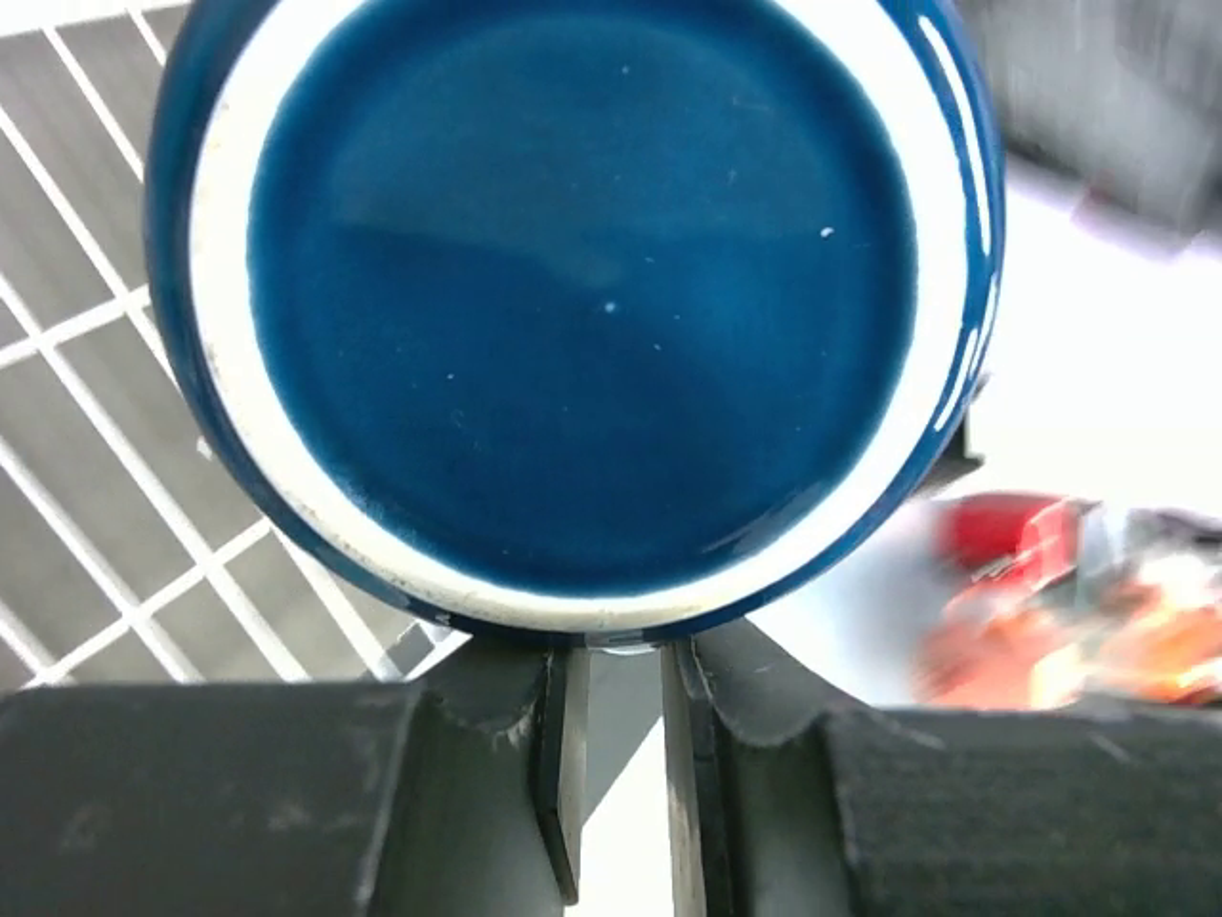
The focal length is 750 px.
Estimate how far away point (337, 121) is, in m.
0.077
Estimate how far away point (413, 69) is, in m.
0.077
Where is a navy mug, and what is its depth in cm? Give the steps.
Location: (575, 287)
Edges: (157, 324), (991, 324)
Apparent span = 991 - 157 = 834 px
True span ≈ 9.3 cm
Distance from the camera = focal length * true span / apparent span = 750 * 9.3 / 834 = 8.4 cm
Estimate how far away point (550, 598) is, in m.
0.091
